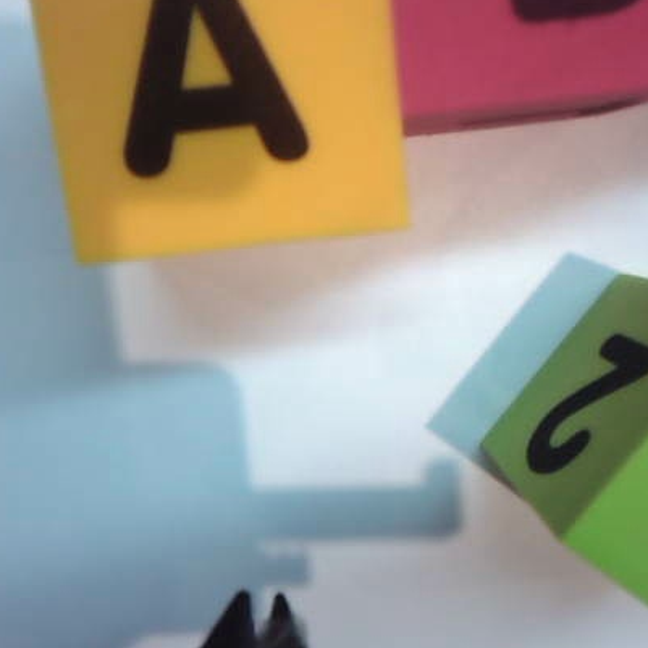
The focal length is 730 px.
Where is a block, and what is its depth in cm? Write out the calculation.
Pixel: (225, 92)
Edge pixels: (48, 101), (394, 70)
Span in pixels = sqrt((394 - 48)**2 + (101 - 70)**2) = 347 px
Real span ~ 5.0 cm
Distance = focal length * real span / span in pixels = 730 * 5.0 / 347 = 10.5 cm
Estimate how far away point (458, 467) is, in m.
0.171
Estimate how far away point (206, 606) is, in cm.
17.3
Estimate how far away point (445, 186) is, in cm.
16.0
